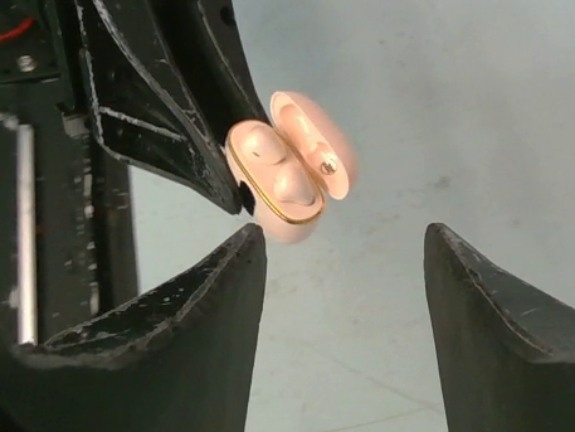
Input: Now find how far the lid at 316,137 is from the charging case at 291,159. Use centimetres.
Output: 1.5 cm.
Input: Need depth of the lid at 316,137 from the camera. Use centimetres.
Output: 21.6 cm.
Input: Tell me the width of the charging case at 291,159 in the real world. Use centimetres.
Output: 4.2 cm.
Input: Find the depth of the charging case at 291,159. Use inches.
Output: 8.7 in.
